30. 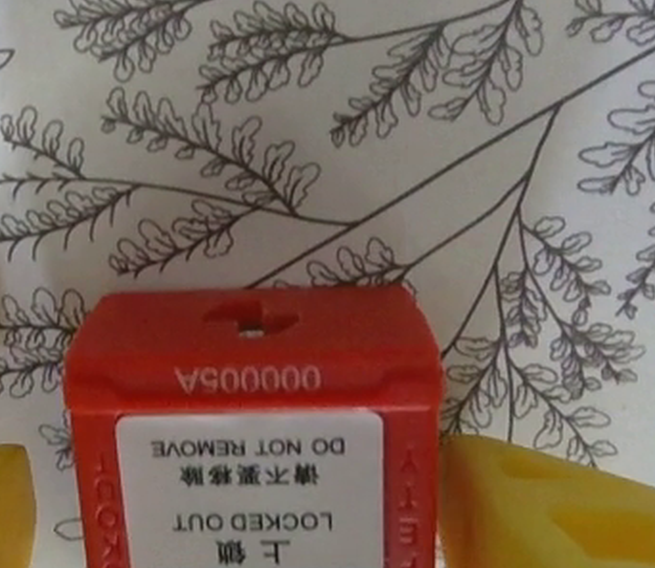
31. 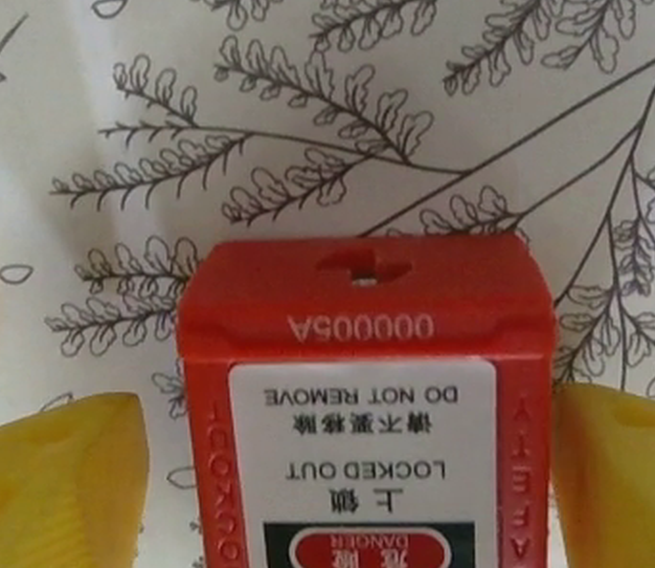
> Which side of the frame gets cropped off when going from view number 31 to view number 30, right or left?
left
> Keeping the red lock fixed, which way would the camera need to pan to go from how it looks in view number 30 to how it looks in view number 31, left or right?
left
